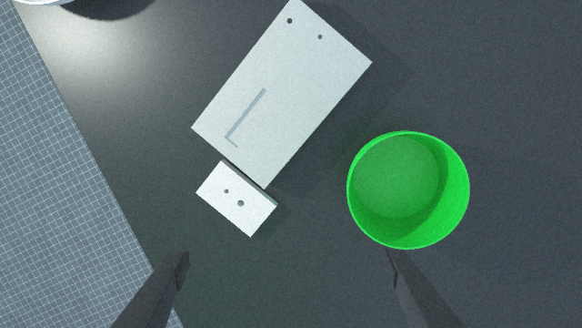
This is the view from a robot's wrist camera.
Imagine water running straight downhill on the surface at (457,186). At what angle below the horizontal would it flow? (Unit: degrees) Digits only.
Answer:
85
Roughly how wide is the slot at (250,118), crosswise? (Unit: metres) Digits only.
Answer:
0.018
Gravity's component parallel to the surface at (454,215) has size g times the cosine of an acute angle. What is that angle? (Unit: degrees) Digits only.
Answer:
3
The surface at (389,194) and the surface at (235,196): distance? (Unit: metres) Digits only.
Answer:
0.169
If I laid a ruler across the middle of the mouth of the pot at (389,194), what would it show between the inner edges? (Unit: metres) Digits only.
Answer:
0.107
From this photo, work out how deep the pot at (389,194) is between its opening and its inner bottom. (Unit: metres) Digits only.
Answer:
0.069
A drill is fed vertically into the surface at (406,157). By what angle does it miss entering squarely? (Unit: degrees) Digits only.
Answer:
0
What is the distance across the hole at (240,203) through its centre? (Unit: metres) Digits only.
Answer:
0.008
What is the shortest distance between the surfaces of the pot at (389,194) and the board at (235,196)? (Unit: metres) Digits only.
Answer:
0.082
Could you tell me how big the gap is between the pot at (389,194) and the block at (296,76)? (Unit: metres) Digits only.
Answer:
0.048
